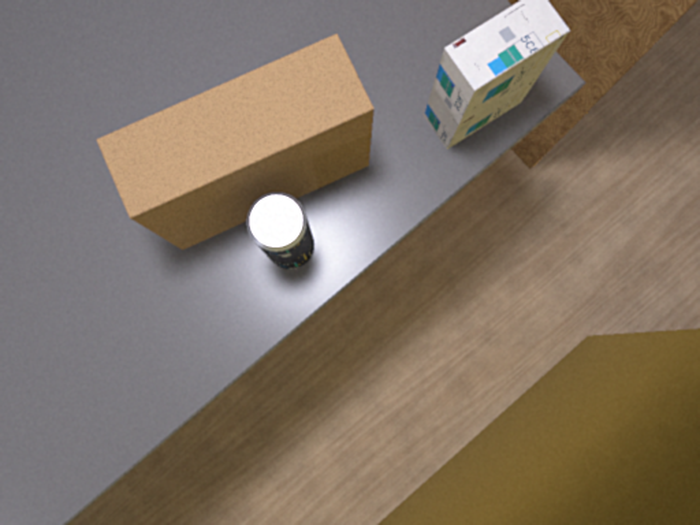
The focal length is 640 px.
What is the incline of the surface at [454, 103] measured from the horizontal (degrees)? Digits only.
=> 90
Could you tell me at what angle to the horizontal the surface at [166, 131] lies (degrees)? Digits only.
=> 0
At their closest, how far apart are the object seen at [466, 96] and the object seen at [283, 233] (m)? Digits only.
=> 0.18
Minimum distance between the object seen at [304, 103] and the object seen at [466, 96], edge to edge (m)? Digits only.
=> 0.08
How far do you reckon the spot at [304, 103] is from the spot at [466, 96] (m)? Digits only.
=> 0.15
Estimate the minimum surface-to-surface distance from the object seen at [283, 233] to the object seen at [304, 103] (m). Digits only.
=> 0.02
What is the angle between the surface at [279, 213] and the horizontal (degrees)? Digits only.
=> 0
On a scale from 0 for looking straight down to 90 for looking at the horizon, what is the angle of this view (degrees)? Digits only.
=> 8
